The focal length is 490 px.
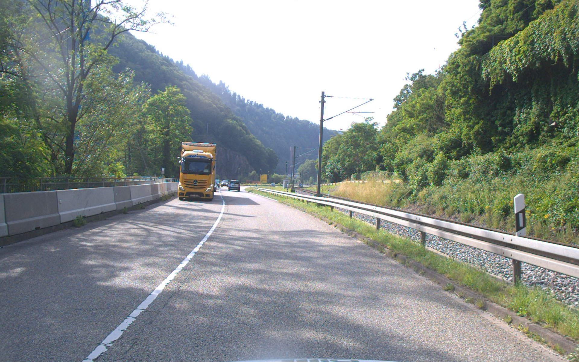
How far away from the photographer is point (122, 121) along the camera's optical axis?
85.1 ft

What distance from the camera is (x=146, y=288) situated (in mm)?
6988

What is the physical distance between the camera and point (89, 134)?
24655 mm

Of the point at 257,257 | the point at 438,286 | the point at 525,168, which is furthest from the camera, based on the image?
the point at 525,168

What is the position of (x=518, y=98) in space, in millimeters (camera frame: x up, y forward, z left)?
(4583, 29569, -13604)

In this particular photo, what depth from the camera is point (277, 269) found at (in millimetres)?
8655

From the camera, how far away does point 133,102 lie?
26283 millimetres

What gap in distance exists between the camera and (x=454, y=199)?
84.4 ft

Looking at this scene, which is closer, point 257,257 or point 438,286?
point 438,286

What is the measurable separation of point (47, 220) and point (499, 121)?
88.1 feet

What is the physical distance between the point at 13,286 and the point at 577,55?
906 inches

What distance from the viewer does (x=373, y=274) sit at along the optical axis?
817 cm

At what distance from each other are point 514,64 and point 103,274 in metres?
24.6

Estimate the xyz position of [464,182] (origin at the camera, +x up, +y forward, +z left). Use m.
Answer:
(-0.20, 25.50, -8.92)

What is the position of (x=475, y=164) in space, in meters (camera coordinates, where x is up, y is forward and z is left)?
(0.66, 24.87, -9.26)

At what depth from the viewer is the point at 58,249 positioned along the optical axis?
10.5 m

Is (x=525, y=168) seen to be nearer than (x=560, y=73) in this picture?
Yes

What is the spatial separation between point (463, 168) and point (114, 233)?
19567 mm

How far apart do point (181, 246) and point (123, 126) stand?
1674cm

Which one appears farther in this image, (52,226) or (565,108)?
(565,108)

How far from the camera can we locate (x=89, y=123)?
78.6ft

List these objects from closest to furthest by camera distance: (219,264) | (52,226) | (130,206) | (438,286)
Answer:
(438,286) < (219,264) < (52,226) < (130,206)

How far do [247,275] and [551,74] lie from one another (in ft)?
79.9
